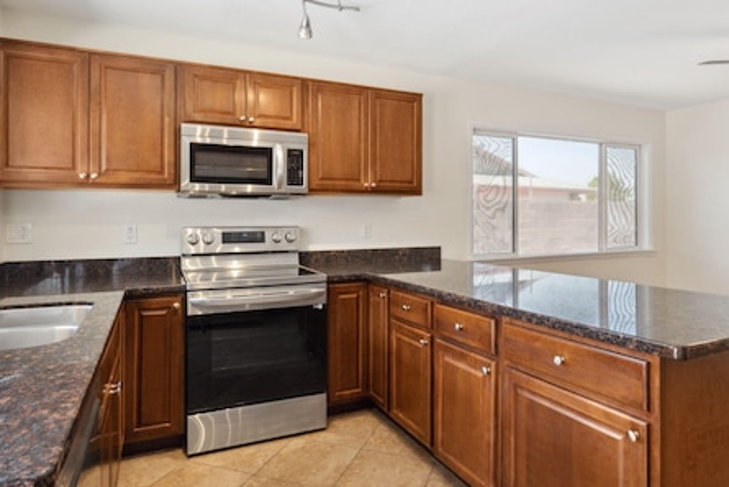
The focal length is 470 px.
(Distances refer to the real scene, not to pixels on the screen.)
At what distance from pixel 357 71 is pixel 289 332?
2.01m

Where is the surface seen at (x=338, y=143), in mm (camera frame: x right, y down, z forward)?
(-172, -666, 3110)

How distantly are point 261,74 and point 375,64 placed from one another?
1028mm

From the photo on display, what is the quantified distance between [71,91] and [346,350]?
6.80ft

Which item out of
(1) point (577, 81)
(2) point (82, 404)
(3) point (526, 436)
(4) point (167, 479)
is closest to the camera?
(2) point (82, 404)

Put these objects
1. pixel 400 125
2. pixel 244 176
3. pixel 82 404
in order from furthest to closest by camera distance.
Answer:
pixel 400 125
pixel 244 176
pixel 82 404

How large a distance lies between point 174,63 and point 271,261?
1302 mm

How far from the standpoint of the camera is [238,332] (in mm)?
2517

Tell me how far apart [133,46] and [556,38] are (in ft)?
8.74

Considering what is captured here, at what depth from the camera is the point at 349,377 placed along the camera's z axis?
2897 mm

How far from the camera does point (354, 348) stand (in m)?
2.89

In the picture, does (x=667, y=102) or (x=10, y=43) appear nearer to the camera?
(x=10, y=43)

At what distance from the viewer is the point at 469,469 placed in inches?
80.0

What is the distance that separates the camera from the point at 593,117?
4540 millimetres

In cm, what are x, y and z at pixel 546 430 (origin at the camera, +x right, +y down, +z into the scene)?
(63, 65, 164)

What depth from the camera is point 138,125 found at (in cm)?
263

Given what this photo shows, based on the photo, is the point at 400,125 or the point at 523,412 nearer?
the point at 523,412

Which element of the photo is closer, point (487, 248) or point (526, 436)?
point (526, 436)

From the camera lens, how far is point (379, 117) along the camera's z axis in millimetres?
3229

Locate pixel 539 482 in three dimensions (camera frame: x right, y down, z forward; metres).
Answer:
(0.62, 0.85, 1.68)

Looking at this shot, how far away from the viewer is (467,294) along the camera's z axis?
2016 mm

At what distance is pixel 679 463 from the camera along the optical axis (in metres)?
1.31

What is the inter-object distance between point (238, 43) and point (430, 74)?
59.0 inches
